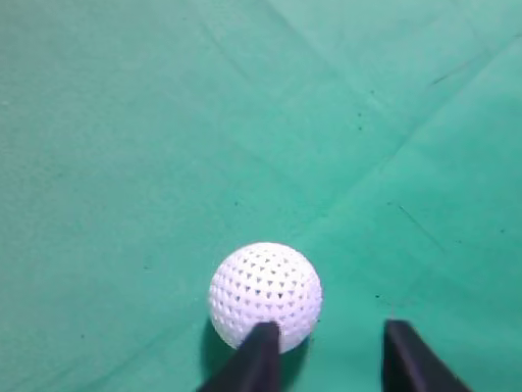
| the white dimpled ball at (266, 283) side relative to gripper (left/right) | left |
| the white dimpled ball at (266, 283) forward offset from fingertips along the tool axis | 48 mm |
